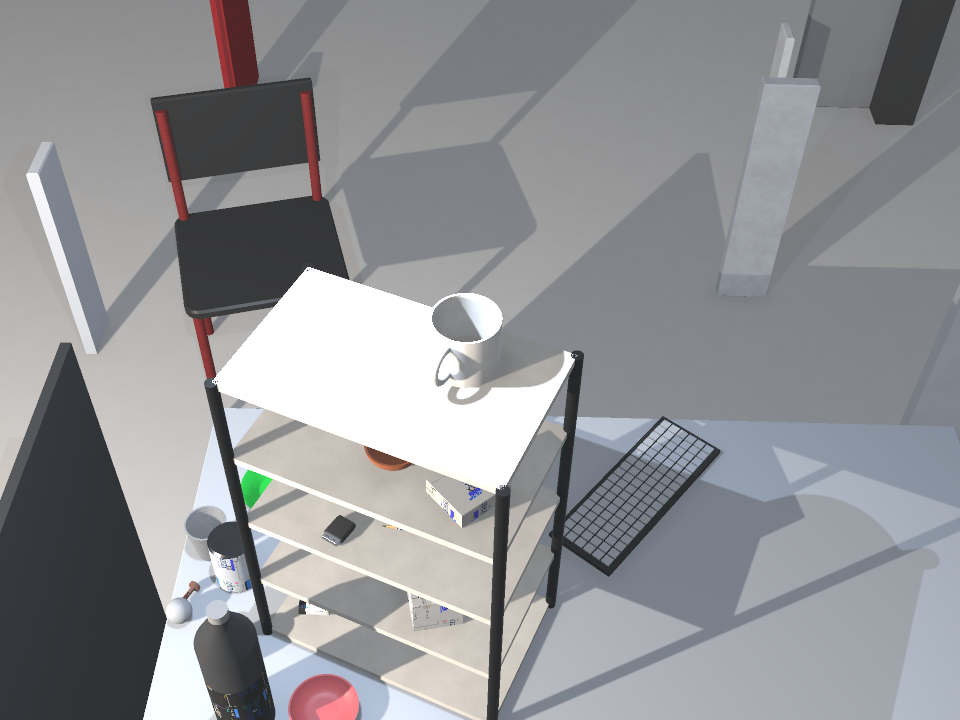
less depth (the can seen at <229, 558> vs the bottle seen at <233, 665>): The bottle
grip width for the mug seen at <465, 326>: 0.1 metres
